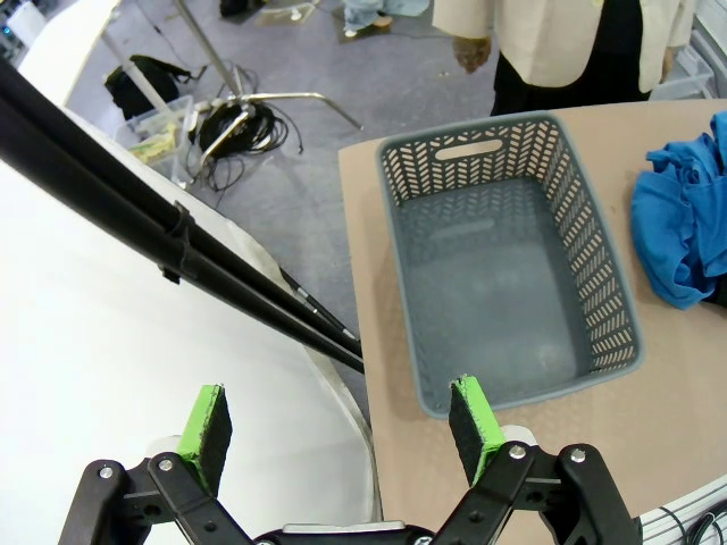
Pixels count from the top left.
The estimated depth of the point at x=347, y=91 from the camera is 1.830 m.
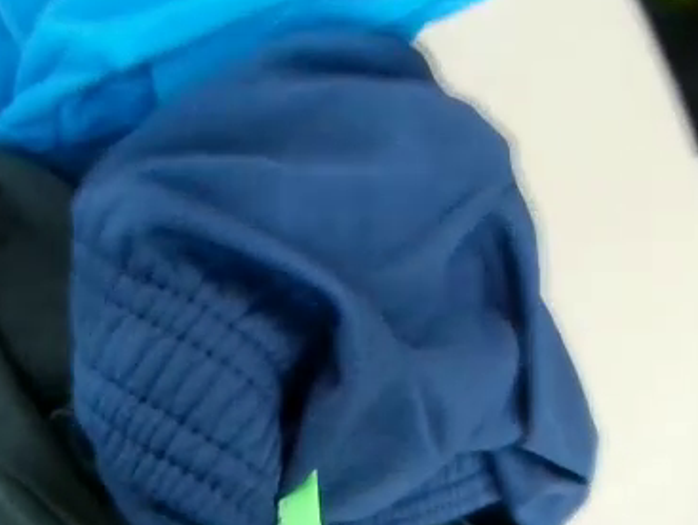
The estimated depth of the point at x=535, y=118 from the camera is 0.309 m.
